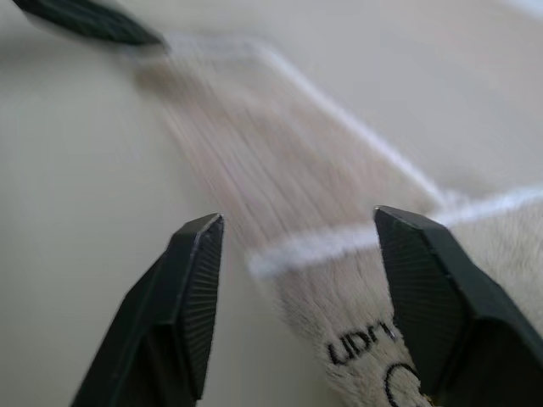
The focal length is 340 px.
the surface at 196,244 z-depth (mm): 75
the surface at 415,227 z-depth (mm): 77
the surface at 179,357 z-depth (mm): 62
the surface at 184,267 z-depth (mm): 69
